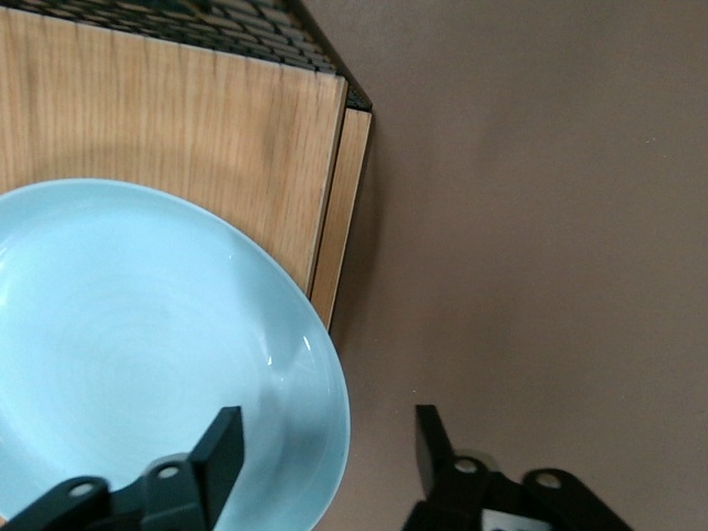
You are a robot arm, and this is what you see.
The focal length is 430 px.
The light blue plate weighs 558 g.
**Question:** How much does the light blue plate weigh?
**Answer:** The light blue plate weighs 558 g.

**Question:** Between the plate seen at (133,354) and the surface at (173,382), what's the distance in cm?
**Answer:** 2.0

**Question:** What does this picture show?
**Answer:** A light blue plate sits over a light wooden surface with black mesh at the top, beside a plain brown surface, with two black gripper fingers at the bottom.

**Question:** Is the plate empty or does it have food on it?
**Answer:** Empty

